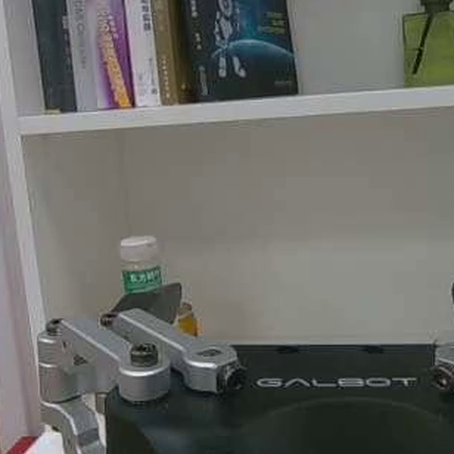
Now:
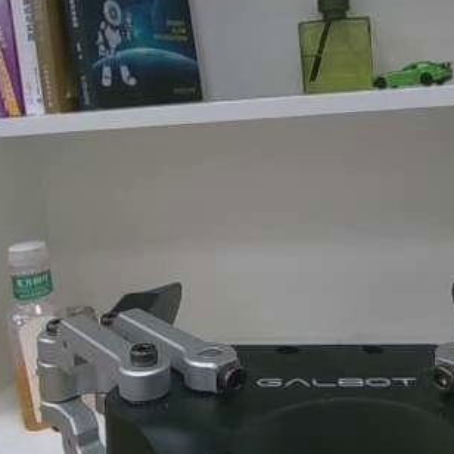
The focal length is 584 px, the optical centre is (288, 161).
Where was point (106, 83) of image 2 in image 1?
[222, 74]
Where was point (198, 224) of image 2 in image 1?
[288, 220]
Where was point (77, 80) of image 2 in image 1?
[194, 71]
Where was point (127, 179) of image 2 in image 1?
[215, 173]
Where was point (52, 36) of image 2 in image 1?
[171, 25]
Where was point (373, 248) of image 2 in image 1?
out of view
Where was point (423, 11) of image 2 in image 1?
out of view
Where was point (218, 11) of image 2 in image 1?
[315, 3]
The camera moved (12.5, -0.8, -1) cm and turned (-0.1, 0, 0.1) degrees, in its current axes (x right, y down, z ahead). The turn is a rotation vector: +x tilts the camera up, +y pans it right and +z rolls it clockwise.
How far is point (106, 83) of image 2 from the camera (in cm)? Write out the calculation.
In image 1: (222, 74)
Lens distortion: small
With the camera's turn undone = (222, 74) rotated by (0.1, 0, -0.1) degrees = (222, 73)
Disparity in x = 222 - 106 = 116 px
Pixels from centre = 222 - 288 = -66 px
Depth = (focal length * move right - pixels from centre * move ahead) / disparity = (584 * 12.5 - (-66) * (-1)) / 116 = (7300 - 66) / 116 = 7234 / 116 = 62.4 cm
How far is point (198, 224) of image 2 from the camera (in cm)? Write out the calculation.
In image 1: (288, 220)
Lens distortion: small
With the camera's turn undone = (288, 220) rotated by (0.1, 0, -0.1) degrees = (288, 219)
Disparity in x = 288 - 198 = 90 px
Pixels from centre = 288 - 288 = 0 px
Depth = (focal length * move right - pixels from centre * move ahead) / disparity = (584 * 12.5 - 0 * (-1)) / 90 = (7300 - 0) / 90 = 7300 / 90 = 81.1 cm
